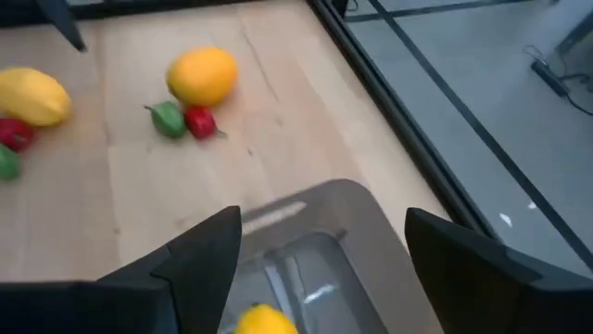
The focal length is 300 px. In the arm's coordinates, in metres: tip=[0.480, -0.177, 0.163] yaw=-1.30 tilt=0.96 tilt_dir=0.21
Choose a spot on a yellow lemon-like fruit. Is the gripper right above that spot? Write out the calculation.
Yellow lemon-like fruit: pixel (202, 70)
Where the gripper would land: (293, 305)
Offset right in the image ≈ -0.097 m
Offset up in the image ≈ 0.203 m
Image right, in the arm's axes = (cos(yaw), sin(yaw)) = (cos(-1.30), sin(-1.30)) = (0.267, -0.964)
Image up, in the arm's axes = (-sin(yaw), cos(yaw)) = (0.964, 0.267)
Move = offset right × image right + offset up × image up = -0.097 × (0.267, -0.964) + 0.203 × (0.964, 0.267) = (0.170, 0.148) m
Target = tip + move = (0.480, -0.177) + (0.170, 0.148) = (0.650, -0.029) m
Length of the move = √(0.170² + 0.148²) = 0.225 m
Lined up (within 0.02 m)? 0.225 ≥ 0.02, so no
